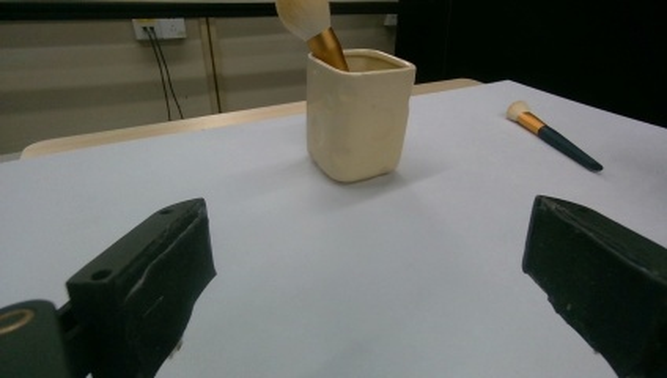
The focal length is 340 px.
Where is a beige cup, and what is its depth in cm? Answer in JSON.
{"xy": [357, 100], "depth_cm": 28.3}
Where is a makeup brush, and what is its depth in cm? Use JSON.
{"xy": [313, 29], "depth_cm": 29.3}
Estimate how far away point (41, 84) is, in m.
1.116
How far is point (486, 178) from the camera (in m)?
0.358
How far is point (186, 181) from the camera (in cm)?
32.7
